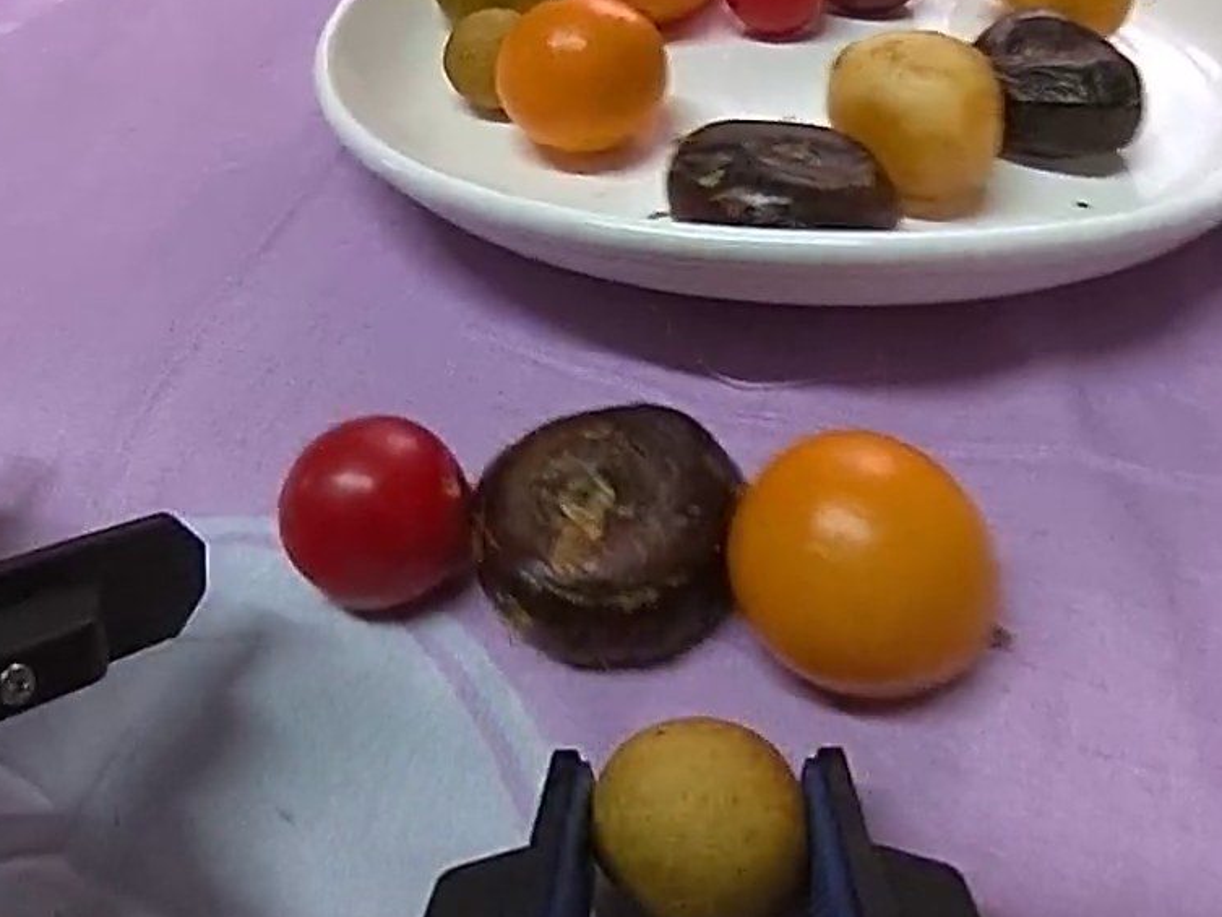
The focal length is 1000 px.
Question: Suppose someone at the camera is told the red tomato at (378, 505) is leftward of the wrinkled dark fruit at (604, 520). Were they told the truth? Return JSON.
Answer: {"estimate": "yes"}

Question: Which direction, left or right as seen in the image, should the orange fruit at (857, 549) be nudged to get it closer to the red tomato at (378, 505)? Return JSON.
Answer: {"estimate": "left"}

Question: From the camera's view, is it untrue that the wrinkled dark fruit at (604, 520) is not to the right of the orange fruit at (857, 549)? Return JSON.
Answer: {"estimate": "no"}

